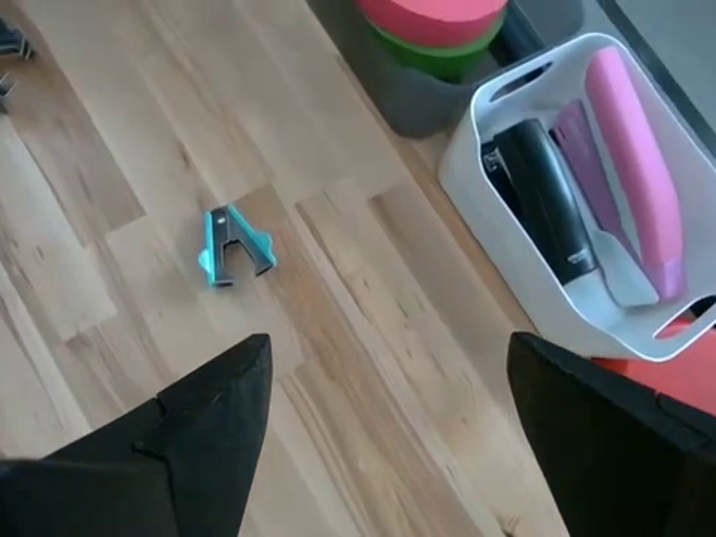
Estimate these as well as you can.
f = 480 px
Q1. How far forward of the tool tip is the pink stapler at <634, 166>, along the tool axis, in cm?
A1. 22.4 centimeters.

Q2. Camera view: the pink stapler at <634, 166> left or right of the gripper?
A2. Right.

